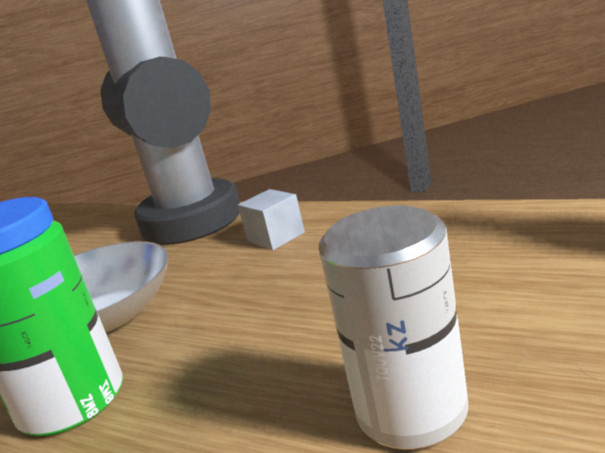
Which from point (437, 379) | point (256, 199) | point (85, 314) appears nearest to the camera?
point (437, 379)

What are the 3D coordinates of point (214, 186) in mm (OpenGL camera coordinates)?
(-106, 48, -719)

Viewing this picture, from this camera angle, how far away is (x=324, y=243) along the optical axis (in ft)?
0.997

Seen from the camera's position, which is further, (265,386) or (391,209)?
(265,386)

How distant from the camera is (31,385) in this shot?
1.255 ft

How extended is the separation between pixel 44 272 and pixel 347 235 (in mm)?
195

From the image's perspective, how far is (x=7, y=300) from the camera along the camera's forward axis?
36.0cm

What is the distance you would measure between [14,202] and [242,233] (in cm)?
28.9

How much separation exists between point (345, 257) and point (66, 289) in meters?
0.200

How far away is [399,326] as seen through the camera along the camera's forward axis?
0.289 metres

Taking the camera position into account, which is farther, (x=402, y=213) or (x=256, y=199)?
(x=256, y=199)

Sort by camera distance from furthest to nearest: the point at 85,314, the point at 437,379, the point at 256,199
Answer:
the point at 256,199 > the point at 85,314 > the point at 437,379

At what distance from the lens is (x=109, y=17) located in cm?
59.7

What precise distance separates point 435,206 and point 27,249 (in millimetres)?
397

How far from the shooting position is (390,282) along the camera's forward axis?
0.280 metres

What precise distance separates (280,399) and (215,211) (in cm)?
31.9

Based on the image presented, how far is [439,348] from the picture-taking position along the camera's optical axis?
0.301 meters

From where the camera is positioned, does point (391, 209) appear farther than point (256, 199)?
No

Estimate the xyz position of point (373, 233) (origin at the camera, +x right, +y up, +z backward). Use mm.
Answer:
(36, -3, -301)

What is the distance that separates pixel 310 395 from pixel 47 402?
0.170m

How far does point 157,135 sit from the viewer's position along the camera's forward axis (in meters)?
0.623

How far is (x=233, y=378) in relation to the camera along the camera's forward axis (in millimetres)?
420

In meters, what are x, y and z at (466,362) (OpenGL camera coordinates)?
(0.106, -0.088, -0.382)
